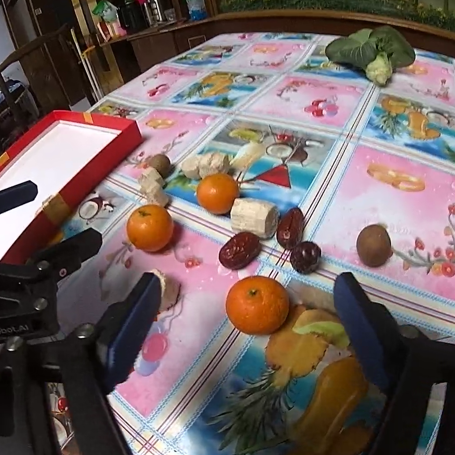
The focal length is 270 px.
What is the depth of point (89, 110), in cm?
41.0
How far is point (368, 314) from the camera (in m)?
0.08
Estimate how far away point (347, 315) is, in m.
0.09
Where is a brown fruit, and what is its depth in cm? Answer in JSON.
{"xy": [372, 241], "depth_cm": 14.8}
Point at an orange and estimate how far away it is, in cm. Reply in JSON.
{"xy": [257, 302], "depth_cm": 12.5}
